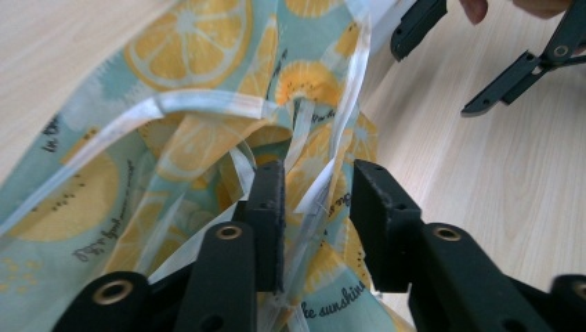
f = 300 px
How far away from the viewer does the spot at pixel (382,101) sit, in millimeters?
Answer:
about 254 millimeters
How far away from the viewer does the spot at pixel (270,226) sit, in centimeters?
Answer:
about 7 centimeters
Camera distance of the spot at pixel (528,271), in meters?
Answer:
about 0.21 meters
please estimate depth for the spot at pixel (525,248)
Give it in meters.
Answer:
about 0.22 meters
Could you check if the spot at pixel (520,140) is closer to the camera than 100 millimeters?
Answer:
no
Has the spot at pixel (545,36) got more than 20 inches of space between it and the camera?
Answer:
no
